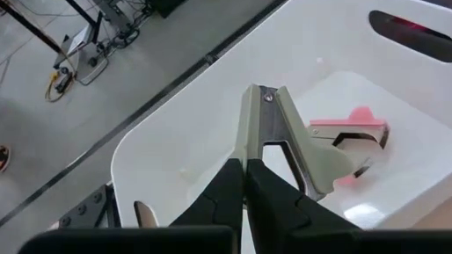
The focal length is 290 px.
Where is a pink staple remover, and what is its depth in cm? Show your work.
Pixel: (361, 127)
Endpoints: (311, 124), (389, 128)
Span in the image = √((389 - 311)² + (128 - 124)²) = 78 px
Actual span ≈ 5.2 cm
Depth = focal length · actual span / span in the image = 290 · 5.2 / 78 = 19.3 cm
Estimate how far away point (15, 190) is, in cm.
216.2
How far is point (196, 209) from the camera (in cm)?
6.7
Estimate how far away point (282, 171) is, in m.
0.210
